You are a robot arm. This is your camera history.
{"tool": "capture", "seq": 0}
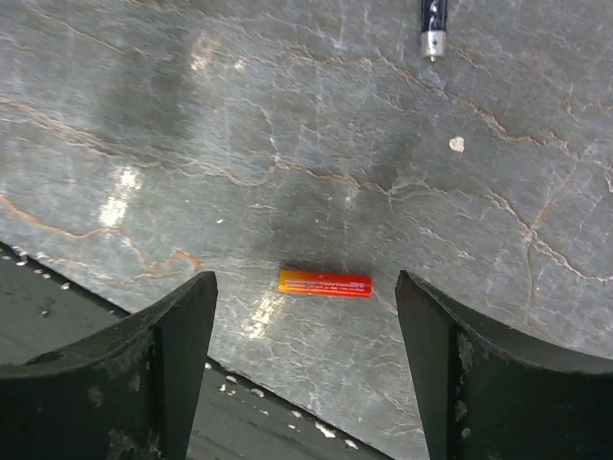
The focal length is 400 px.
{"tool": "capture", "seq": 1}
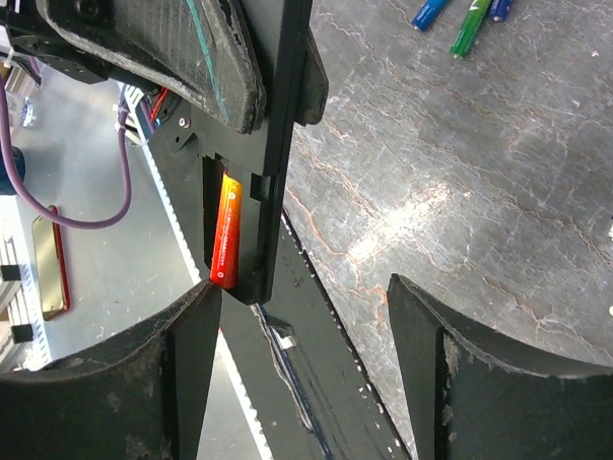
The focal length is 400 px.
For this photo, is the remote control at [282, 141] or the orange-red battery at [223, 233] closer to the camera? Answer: the remote control
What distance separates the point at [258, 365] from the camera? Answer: 336 mm
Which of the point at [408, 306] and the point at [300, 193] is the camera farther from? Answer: the point at [300, 193]
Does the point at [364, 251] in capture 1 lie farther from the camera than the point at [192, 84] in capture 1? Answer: yes
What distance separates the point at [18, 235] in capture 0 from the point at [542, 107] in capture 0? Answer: 239 mm
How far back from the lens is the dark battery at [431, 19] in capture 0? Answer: 151 mm
